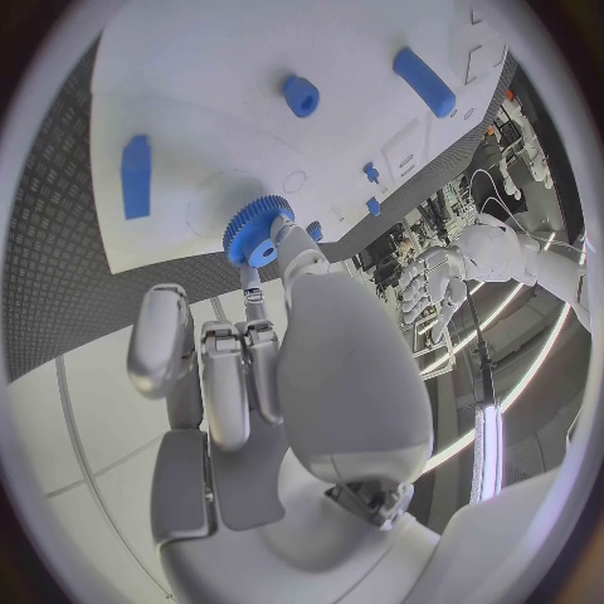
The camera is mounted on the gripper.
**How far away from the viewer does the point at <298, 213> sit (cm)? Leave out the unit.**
19.4

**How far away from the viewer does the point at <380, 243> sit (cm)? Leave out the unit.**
169.0

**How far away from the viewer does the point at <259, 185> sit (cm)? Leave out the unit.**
12.4

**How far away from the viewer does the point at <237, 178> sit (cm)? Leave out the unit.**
10.4

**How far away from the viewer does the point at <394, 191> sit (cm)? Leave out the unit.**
29.6

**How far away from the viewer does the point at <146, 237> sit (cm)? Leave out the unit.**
9.3

